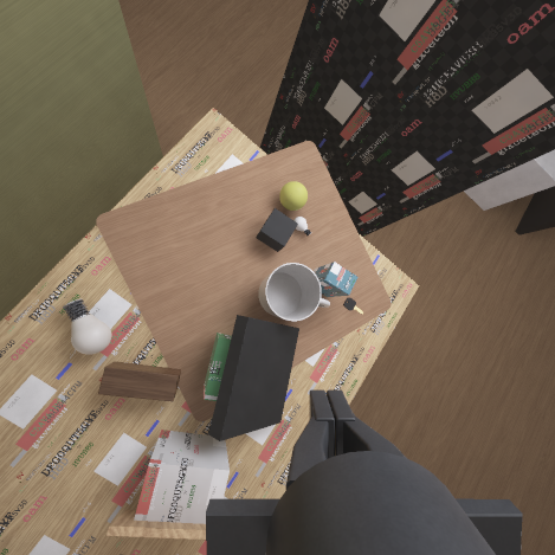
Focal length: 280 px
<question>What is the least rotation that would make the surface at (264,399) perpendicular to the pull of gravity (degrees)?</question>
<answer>42</answer>
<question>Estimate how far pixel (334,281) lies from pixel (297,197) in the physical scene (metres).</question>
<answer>0.157</answer>
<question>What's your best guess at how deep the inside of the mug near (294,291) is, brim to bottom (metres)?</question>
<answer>0.078</answer>
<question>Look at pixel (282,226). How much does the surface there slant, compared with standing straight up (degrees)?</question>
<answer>90</answer>
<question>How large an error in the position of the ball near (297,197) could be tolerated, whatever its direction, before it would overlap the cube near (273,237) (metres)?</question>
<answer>0.023</answer>
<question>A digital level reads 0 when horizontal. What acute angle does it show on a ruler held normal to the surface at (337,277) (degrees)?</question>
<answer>90</answer>
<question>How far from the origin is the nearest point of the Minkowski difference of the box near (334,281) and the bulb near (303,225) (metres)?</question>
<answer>0.060</answer>
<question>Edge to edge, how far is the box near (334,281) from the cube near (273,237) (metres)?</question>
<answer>0.075</answer>
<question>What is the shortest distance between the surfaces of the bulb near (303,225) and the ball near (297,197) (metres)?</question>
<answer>0.012</answer>
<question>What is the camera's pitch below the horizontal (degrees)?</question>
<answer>75</answer>
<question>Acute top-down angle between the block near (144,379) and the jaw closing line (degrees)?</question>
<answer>10</answer>
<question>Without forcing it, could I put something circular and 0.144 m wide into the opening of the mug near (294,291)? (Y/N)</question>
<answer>N</answer>
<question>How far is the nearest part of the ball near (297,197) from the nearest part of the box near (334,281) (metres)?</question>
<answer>0.109</answer>
